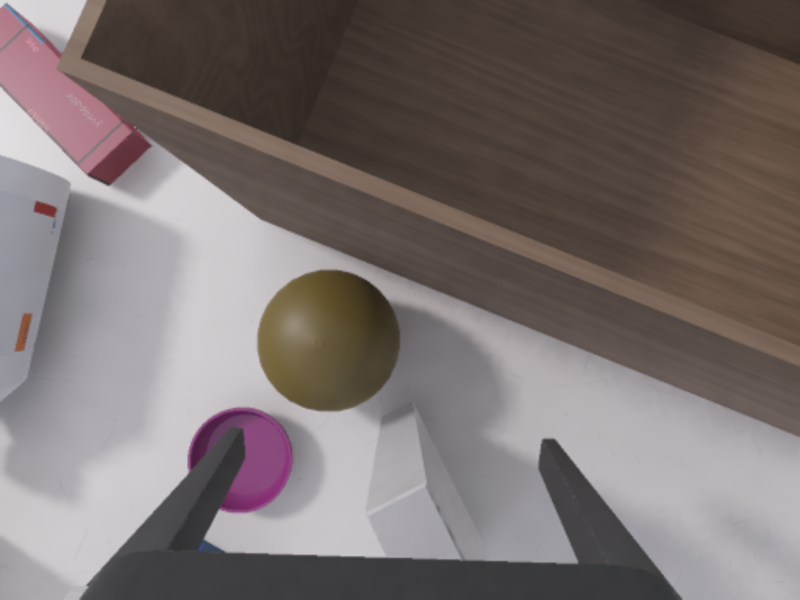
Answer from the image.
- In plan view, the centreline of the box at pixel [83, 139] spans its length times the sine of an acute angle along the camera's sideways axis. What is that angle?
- 49°.
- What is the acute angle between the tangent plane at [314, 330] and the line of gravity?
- 81°.
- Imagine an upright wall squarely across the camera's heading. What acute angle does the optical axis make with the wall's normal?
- 87°.
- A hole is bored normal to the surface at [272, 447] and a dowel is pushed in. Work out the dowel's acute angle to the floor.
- 90°.
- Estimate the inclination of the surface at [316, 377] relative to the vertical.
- 65°.
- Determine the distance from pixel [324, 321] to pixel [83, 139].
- 168 mm.
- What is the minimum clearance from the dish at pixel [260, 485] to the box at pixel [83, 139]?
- 139 mm.
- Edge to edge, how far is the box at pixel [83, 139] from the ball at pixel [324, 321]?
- 116 mm.
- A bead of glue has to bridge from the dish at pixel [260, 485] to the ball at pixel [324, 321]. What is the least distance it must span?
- 23 mm.
